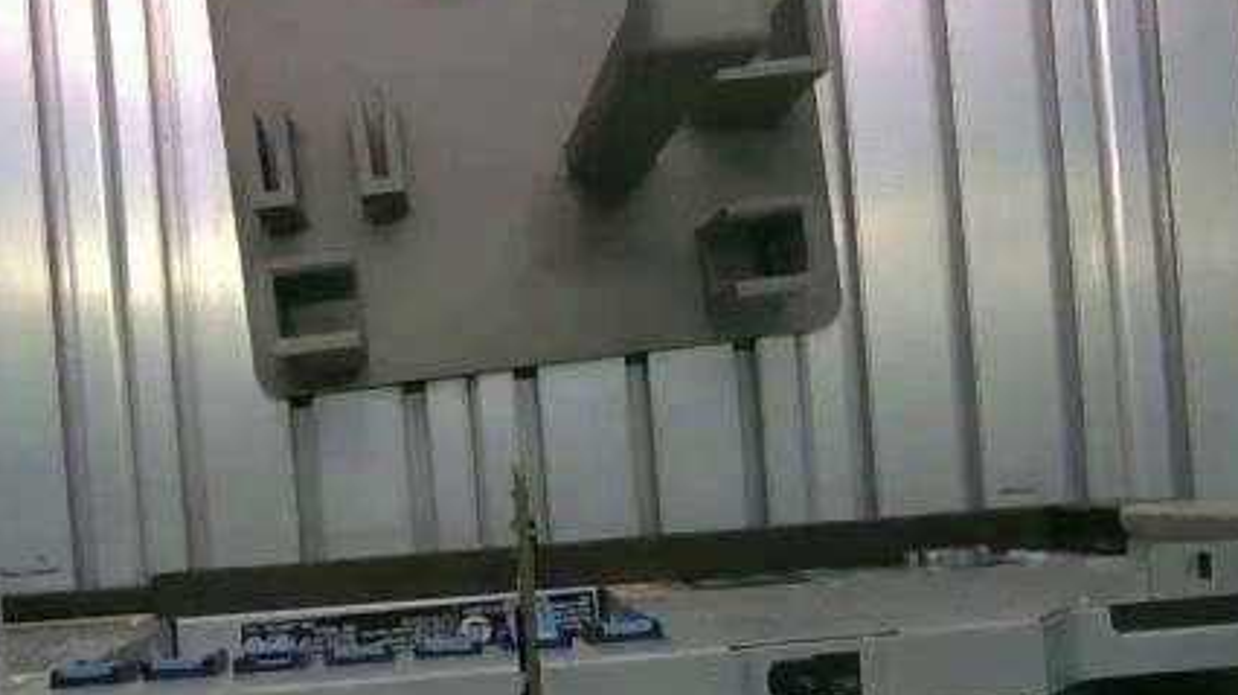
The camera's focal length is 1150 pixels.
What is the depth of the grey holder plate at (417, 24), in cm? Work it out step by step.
True size ≈ 20.3 cm
Edges: (221, 90), (824, 15)
Apparent size = √((824 - 221)² + (90 - 15)²) = 608 px
Depth = focal length × true size / apparent size = 1150 × 20.3 / 608 = 38.4 cm
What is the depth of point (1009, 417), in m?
0.414
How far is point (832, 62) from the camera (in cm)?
41.3
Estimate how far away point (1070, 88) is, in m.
0.416
